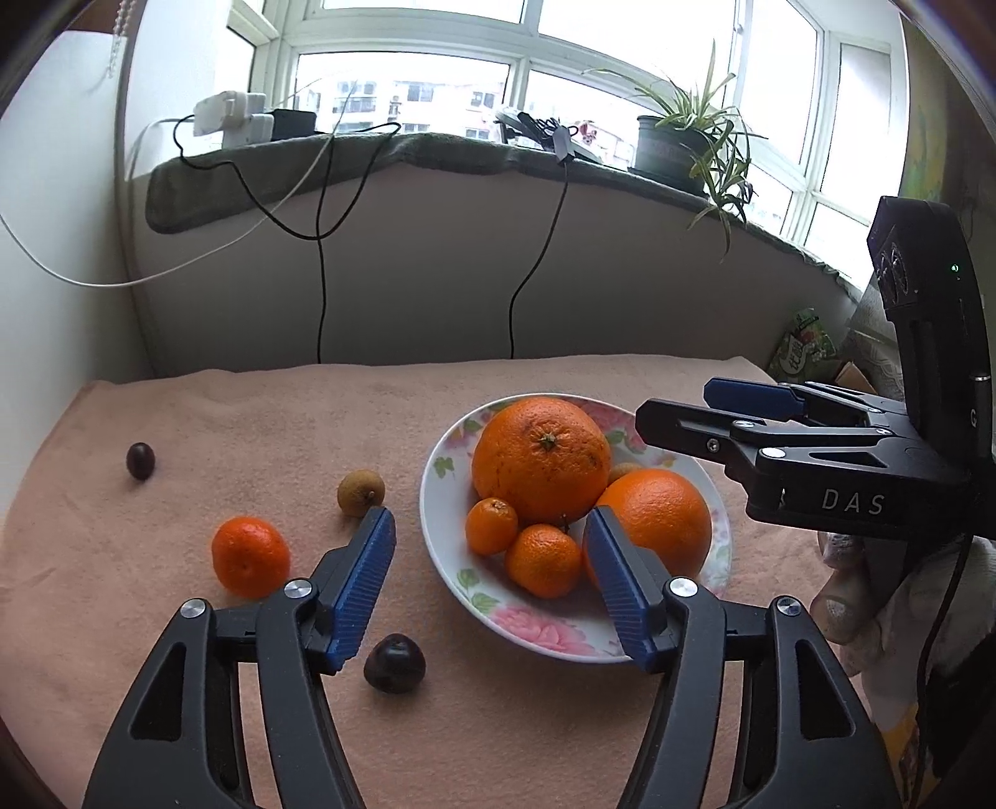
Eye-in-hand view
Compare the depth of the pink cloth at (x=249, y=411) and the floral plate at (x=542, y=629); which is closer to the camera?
floral plate

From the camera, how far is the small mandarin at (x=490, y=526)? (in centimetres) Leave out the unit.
16.5

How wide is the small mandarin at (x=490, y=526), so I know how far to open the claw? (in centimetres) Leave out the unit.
2.5

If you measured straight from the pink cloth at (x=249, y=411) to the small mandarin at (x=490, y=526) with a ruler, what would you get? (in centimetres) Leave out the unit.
20.3

